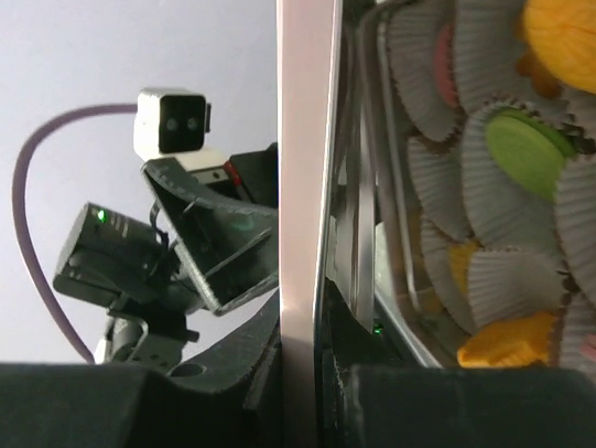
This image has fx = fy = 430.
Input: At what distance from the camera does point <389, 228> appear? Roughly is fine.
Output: roughly 267 mm
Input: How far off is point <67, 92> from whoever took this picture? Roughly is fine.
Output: roughly 589 mm
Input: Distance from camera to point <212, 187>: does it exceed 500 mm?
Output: no
